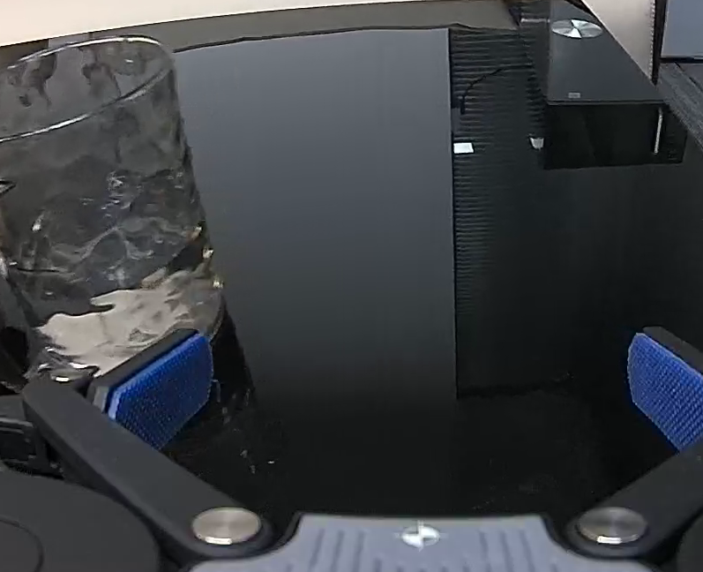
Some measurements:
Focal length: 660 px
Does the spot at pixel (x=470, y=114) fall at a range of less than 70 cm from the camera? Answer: yes
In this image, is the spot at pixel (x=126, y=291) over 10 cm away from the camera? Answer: yes
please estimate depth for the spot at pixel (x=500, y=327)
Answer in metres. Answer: Looks like 0.228 m.
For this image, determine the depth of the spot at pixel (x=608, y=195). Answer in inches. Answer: Around 11.0 in.
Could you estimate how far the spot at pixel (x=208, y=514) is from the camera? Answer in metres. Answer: Depth: 0.067 m.
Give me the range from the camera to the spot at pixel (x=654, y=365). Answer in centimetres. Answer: About 11.1 cm from the camera.
